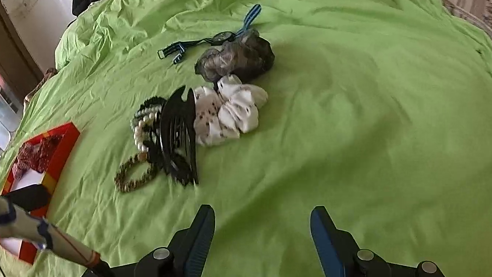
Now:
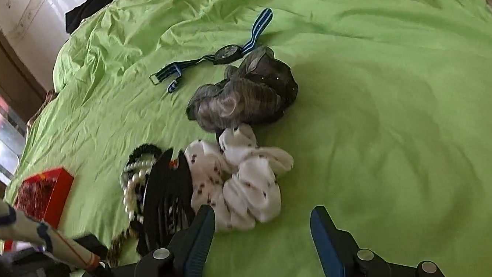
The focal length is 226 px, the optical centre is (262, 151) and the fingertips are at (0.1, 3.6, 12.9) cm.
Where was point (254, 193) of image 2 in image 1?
[240, 110]
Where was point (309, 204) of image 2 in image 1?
[277, 123]
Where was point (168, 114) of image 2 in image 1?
[174, 77]
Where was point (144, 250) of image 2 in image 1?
[149, 171]
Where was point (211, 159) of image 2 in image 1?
[210, 98]
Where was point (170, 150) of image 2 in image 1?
[183, 88]
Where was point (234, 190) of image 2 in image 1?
[226, 109]
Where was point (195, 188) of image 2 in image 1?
[197, 115]
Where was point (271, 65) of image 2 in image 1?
[257, 41]
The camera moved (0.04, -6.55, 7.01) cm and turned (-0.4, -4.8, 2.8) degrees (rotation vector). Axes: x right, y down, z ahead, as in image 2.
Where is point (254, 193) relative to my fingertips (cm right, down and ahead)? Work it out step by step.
Match in image 1: (240, 110)
Lens distortion: small
Corrected for the turn = (240, 110) rotated by (0.4, 4.8, -2.8) degrees = (257, 109)
Parallax in y = 109 - 193 = -84 px
Pixels from centre = 109 - 151 = -42 px
Depth = (focal length * move down - pixels from centre * move ahead) / parallax = (226 * (-6.55) - (-42) * 7.01) / (-84) = (-1480.3 - (-294.42)) / (-84) = -1185.88 / (-84) = 14.1 cm
Right of the camera = (x - centre x) * depth / focal length = (254 - 262) * 14.1 / 226 = -0.5 cm
Down from the camera = (y - centre y) * depth / focal length = (193 - 151) * 14.1 / 226 = 2.6 cm
Offset = (right, down, depth) - fingertips = (-0.5, 2.6, 14.1) - (0.1, 3.6, 12.9) = (-0.6, -1.0, 1.2) cm
Between the fingers? maybe
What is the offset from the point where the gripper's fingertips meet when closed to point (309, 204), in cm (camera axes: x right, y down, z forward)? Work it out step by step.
Match in image 1: (277, 123)
Lens distortion: small
Corrected for the turn = (277, 123) rotated by (0.4, 4.8, -2.8) degrees = (295, 120)
Parallax in y = 120 - 204 = -84 px
Pixels from centre = 120 - 151 = -31 px
Depth = (focal length * move down - pixels from centre * move ahead) / parallax = (226 * (-6.55) - (-31) * 7.01) / (-84) = (-1480.3 - (-217.31)) / (-84) = -1262.99 / (-84) = 15.0 cm
Right of the camera ≈ 3.3 cm
Down from the camera ≈ 3.7 cm
Offset = (right, down, depth) - fingertips = (3.3, 3.7, 15.0) - (0.1, 3.6, 12.9) = (3.2, 0.1, 2.1) cm
Between the fingers? no
